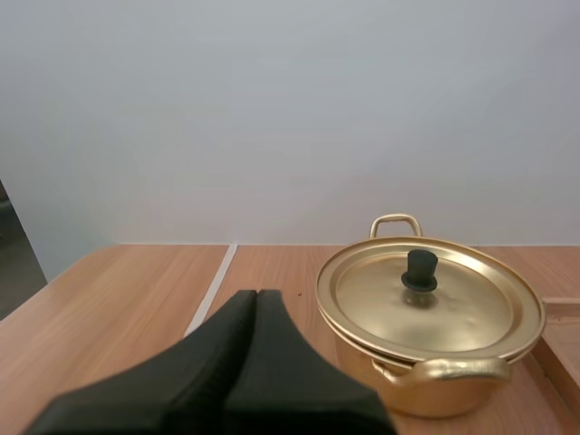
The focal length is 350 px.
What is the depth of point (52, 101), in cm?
45.6
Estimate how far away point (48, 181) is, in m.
0.51
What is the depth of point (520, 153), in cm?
43.1
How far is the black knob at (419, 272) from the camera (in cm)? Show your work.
Real span ≈ 3.2 cm
Endpoints: (419, 249), (419, 291)
Apparent span = 291 − 249 = 42 px
Distance = focal length × real span ÷ apparent span = 350 × 3.2 ÷ 42 = 26.7 cm
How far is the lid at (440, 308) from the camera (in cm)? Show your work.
Real span ≈ 16.6 cm
Endpoints: (335, 254), (524, 351)
Apparent span = √((524 − 335)² + (351 − 254)²) = 212 px
Distance = focal length × real span ÷ apparent span = 350 × 16.6 ÷ 212 = 27.4 cm
